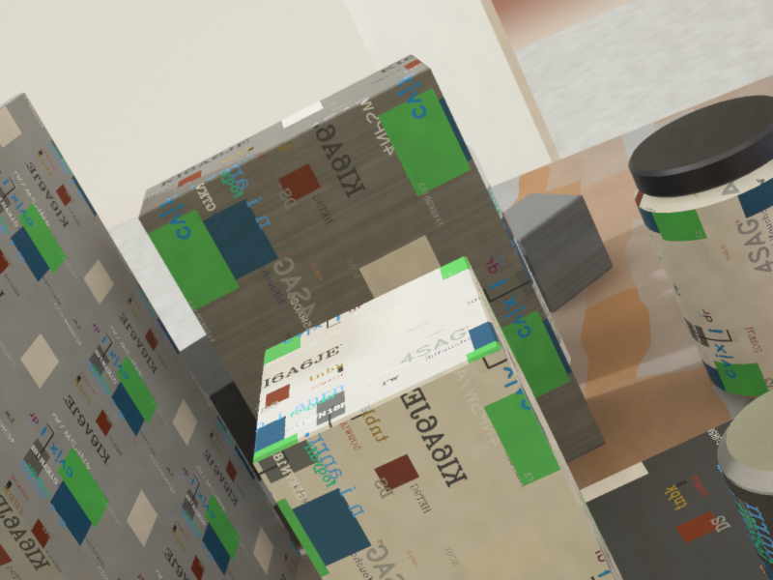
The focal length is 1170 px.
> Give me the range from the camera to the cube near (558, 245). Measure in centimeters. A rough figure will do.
The cube near (558, 245) sits about 80 centimeters away.
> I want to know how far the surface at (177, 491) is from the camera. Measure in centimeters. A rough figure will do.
Roughly 56 centimeters from the viewpoint.
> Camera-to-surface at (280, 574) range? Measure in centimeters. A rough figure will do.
63 centimeters from the camera.
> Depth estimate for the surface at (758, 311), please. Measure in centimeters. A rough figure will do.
Roughly 56 centimeters.
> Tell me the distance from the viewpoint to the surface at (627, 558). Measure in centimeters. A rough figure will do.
Its depth is about 52 centimeters.
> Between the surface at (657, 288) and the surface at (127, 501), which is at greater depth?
The surface at (657, 288) is the more distant one.
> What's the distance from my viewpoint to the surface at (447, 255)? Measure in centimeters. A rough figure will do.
Approximately 58 centimeters.
